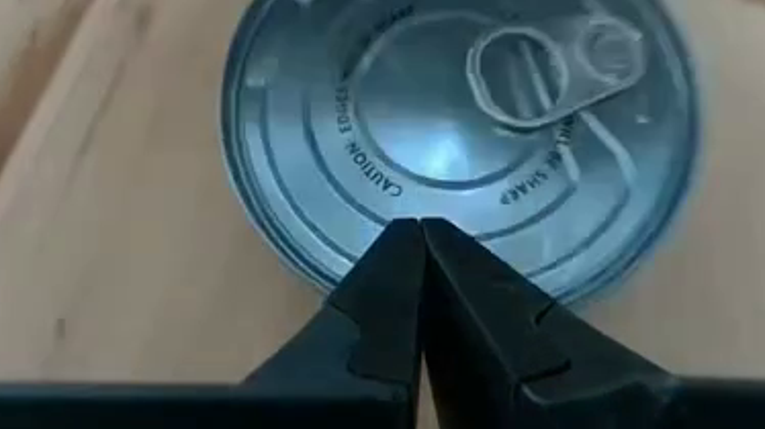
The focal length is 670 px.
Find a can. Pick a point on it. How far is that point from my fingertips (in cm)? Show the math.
Where the fingertips would meet: pixel (426, 252), depth ≈ 11.0 cm
Can: pixel (367, 144), depth ≈ 11.9 cm
Ahead = object depth - fingertip depth = 11.9 - 11.0 = 0.9 cm
Right of the fingertips ≈ -1.0 cm
Down from the fingertips ≈ -1.8 cm
Total distance = sqrt(ahead^2 + right^2 + down^2) = sqrt(0.9^2 + (-1.0)^2 + (-1.8)^2) = 2.2 cm
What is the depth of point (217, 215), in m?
0.146
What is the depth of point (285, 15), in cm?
12.6
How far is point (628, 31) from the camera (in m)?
0.120
